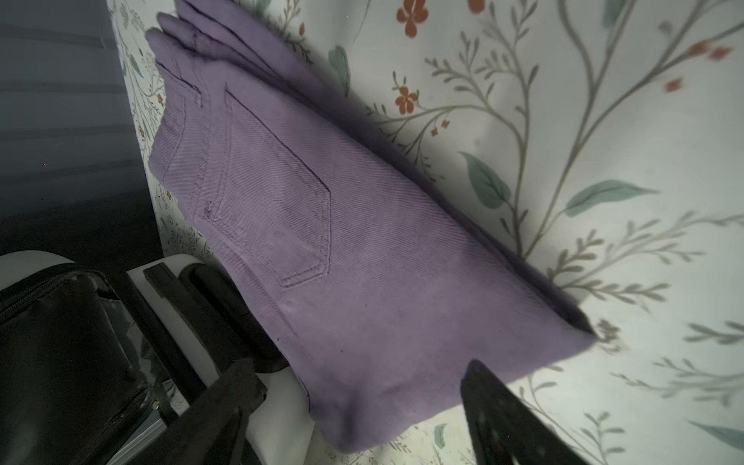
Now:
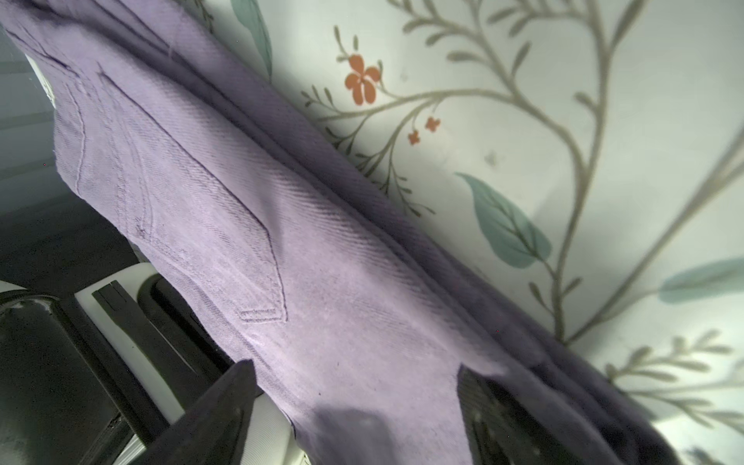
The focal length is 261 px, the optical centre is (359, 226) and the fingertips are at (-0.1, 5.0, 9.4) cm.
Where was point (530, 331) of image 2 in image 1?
[501, 251]
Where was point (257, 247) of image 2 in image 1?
[318, 209]
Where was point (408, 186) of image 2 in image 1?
[429, 163]
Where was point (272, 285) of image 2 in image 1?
[322, 241]
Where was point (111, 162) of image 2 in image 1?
[198, 156]
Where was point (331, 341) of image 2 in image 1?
[364, 281]
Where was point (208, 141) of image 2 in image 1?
[305, 130]
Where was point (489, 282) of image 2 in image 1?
[476, 221]
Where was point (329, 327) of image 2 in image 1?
[365, 266]
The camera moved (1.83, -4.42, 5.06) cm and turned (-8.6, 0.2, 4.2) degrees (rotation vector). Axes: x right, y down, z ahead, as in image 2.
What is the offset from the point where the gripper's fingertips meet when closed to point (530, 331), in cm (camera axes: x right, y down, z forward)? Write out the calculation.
Same point in image 1: (501, 251)
Lens distortion: small
Corrected for the turn = (501, 251) rotated by (8.6, -0.2, -4.2) degrees = (500, 201)
Disparity in y = 201 - 331 = -130 px
Pixels from centre = 201 - 226 = -25 px
Depth = (focal length × move down - pixels from centre × move ahead) / disparity = (261 × (-4.42) - (-25) × 5.06) / (-130) = (-1153.62 - (-126.5)) / (-130) = -1027.12 / (-130) = 7.9 cm
Right of the camera ≈ 5.2 cm
Down from the camera ≈ 3.0 cm
Offset = (right, down, depth) - fingertips = (5.2, 3.0, 7.9) - (-0.1, 5.0, 9.4) = (5.3, -2.0, -1.5) cm
Between the fingers? no
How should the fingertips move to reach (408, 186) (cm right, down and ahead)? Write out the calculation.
Same point in image 1: (429, 163)
Lens distortion: small
Corrected for the turn = (429, 163) rotated by (8.6, -0.2, -4.2) degrees = (425, 114)
Disparity in y = 114 - 186 = -72 px
Pixels from centre = 114 - 226 = -112 px
Depth = (focal length × move down - pixels from centre × move ahead) / disparity = (261 × (-4.42) - (-112) × 5.06) / (-72) = (-1153.62 - (-566.72)) / (-72) = -586.9 / (-72) = 8.2 cm
Right of the camera = (x - centre x) × depth / focal length = (408 - 359) × 8.2 / 261 = 1.5 cm
Down from the camera = (y - centre y) × depth / focal length = (186 - 226) × 8.2 / 261 = -1.3 cm
Offset = (right, down, depth) - fingertips = (1.5, -1.3, 8.2) - (-0.1, 5.0, 9.4) = (1.6, -6.3, -1.2) cm
Between the fingers? no
